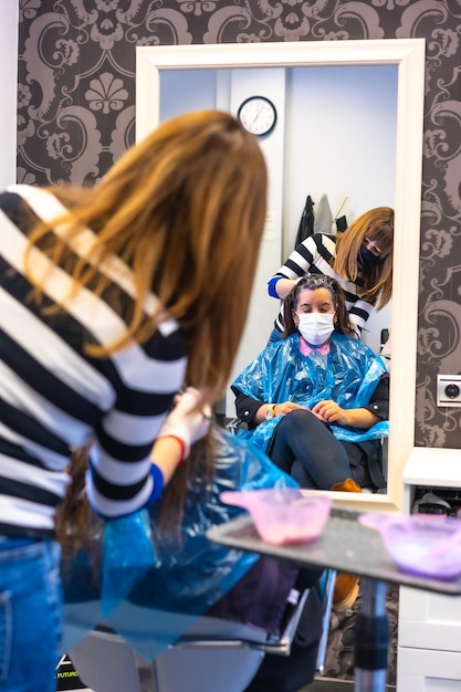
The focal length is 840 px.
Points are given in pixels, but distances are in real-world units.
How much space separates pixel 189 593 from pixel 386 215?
1.64m

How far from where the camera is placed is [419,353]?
2730mm

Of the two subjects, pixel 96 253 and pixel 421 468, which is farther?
pixel 421 468

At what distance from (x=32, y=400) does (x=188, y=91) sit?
6.58ft

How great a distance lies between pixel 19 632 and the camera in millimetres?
1064

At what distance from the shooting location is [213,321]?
43.6 inches

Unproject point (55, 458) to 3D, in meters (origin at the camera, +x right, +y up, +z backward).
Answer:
(-0.23, -0.15, -1.09)

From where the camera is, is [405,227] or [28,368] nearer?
[28,368]

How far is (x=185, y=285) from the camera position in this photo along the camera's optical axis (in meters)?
1.07

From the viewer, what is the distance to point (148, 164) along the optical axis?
107 centimetres

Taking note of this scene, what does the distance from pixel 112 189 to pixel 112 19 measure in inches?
80.8

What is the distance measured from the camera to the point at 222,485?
1.58 metres

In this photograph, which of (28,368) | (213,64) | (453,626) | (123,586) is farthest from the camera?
(213,64)

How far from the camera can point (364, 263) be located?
276 cm

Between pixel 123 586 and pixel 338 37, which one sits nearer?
pixel 123 586

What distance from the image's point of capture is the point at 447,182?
270 cm

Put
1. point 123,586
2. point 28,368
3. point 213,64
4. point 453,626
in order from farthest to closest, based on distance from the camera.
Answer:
1. point 213,64
2. point 453,626
3. point 123,586
4. point 28,368

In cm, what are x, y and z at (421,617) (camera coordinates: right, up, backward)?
(54, -76, -237)

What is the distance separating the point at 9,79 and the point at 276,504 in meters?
2.17

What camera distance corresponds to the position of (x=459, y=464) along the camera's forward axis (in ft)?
8.18

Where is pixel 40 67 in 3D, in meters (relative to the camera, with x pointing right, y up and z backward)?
(-0.66, 0.97, -2.94)

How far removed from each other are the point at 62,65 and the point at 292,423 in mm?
1467

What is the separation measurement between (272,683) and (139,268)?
864mm
